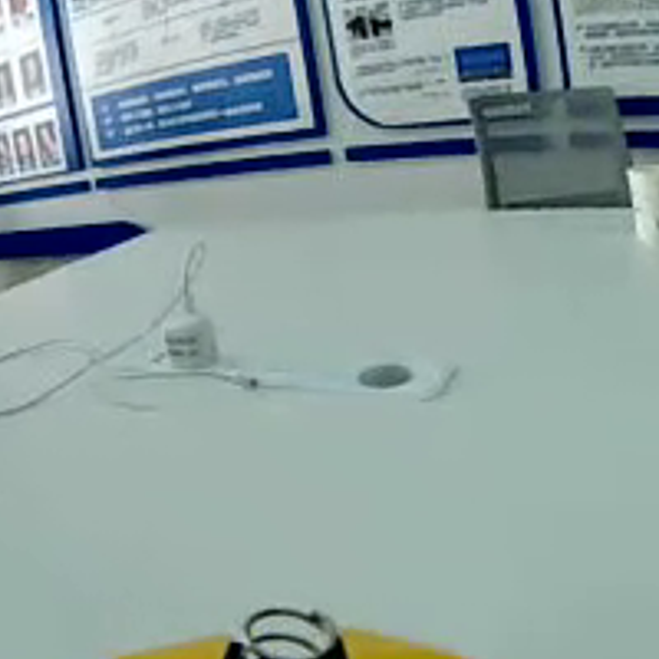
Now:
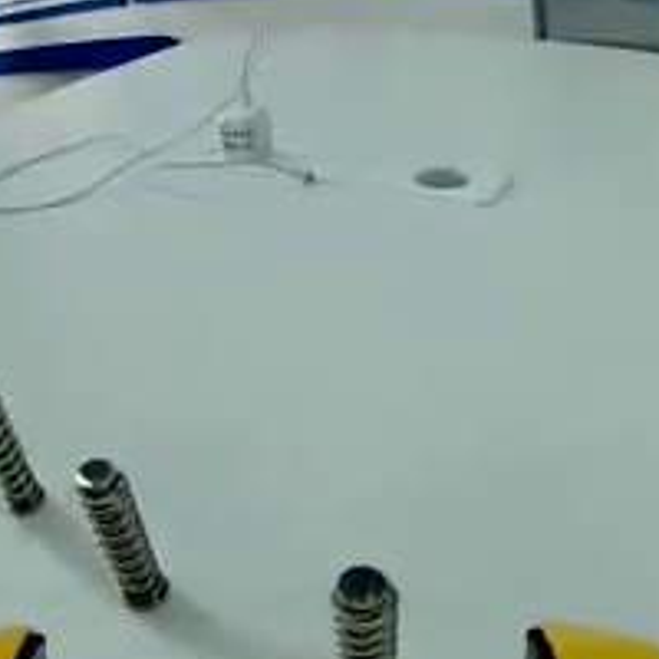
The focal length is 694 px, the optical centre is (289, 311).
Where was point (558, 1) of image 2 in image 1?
[507, 163]
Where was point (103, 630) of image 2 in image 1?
out of view
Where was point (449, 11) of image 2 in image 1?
[401, 183]
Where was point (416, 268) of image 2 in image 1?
[358, 477]
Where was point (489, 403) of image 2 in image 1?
[428, 618]
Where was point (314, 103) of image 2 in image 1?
[263, 300]
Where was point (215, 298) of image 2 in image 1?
[157, 518]
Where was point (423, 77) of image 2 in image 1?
[371, 263]
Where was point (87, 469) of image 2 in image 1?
out of view
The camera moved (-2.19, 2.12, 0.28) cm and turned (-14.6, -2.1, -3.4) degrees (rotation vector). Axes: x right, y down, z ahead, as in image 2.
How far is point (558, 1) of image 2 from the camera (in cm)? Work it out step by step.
Match in image 1: (507, 163)
Lens distortion: too large to triangulate
Estimated depth ≈ 156.3 cm
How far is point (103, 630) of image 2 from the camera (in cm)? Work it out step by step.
Match in image 1: out of view, so can't triangulate
Estimated depth ≈ 20.3 cm
